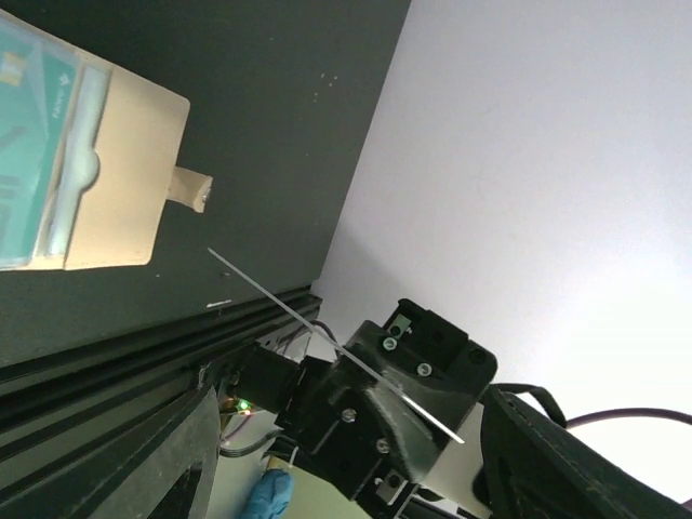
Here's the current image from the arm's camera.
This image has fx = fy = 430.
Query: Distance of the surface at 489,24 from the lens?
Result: 71.0 cm
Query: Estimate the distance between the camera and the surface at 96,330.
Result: 25.8 cm
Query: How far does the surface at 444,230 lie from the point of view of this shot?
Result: 73.7 cm
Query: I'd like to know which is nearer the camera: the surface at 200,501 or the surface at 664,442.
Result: The surface at 200,501
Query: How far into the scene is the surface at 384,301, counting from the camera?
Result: 76.6 cm
